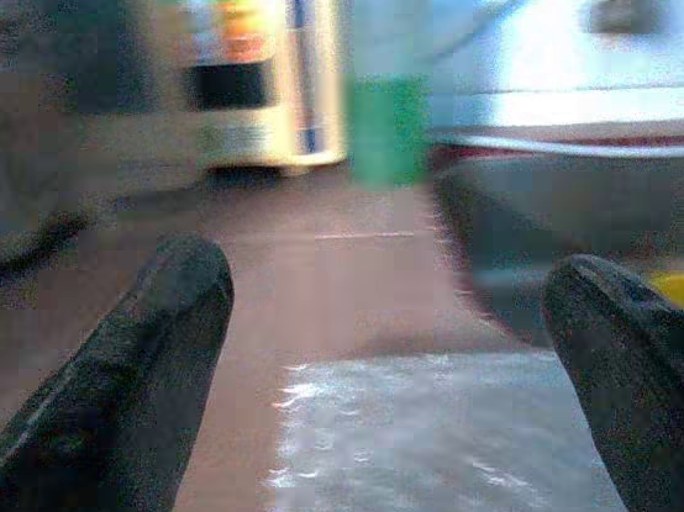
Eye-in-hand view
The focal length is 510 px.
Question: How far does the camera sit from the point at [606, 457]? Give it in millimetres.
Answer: Looks like 80 millimetres.

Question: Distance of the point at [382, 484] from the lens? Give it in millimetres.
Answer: Around 146 millimetres.

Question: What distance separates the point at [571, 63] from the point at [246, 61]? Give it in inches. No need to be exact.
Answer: That's roughly 14 inches.

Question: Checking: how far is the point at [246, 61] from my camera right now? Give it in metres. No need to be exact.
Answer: Approximately 0.36 metres.

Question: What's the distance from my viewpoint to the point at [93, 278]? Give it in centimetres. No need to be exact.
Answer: About 30 centimetres.

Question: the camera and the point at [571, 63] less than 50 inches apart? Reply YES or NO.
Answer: YES

